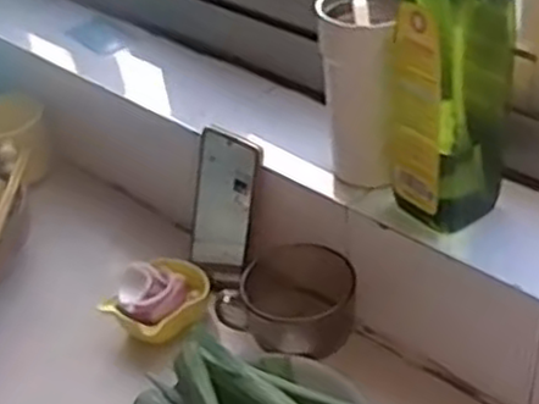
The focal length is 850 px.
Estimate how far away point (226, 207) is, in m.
0.83
